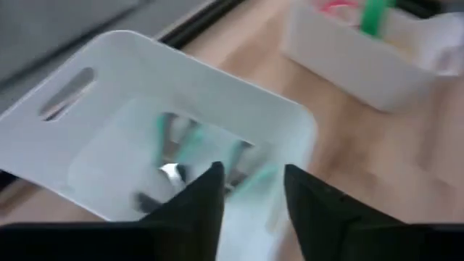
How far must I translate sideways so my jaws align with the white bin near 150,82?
Lining my fingers up with the white bin near 150,82 takes a sideways move of 9.9 cm left.
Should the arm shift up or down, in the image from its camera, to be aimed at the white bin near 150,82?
As shown by the wrist cam, the gripper reaches the white bin near 150,82 in aim by moving up.
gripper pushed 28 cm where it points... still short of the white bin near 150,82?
No
